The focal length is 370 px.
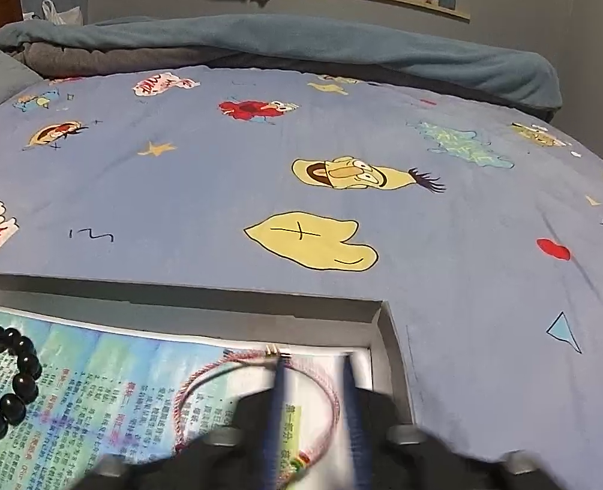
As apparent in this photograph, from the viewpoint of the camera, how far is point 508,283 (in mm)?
249

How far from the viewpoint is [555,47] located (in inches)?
64.25

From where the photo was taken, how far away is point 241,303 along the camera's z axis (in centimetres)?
18.0

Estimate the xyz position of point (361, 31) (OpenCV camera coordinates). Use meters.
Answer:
(0.160, -0.593, 0.889)

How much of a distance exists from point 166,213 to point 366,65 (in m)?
0.775

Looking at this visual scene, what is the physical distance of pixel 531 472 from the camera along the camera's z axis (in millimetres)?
57

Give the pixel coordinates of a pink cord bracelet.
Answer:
[249,357]

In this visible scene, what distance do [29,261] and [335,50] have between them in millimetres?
884

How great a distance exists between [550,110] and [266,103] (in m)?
0.808

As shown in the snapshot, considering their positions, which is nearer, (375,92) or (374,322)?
(374,322)

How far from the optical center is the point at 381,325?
0.170m

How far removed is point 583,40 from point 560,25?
211 millimetres

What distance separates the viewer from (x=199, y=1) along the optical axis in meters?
1.732

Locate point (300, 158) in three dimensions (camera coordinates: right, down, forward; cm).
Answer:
(-0.1, -10.0, 41.5)

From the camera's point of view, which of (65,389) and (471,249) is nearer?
(65,389)

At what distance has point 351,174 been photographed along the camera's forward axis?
0.386 meters

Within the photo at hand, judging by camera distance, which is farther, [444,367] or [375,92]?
[375,92]

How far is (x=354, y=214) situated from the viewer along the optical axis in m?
0.316

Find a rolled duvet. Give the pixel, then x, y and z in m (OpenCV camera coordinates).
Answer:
(315,51), at (0.034, -0.514, 0.886)
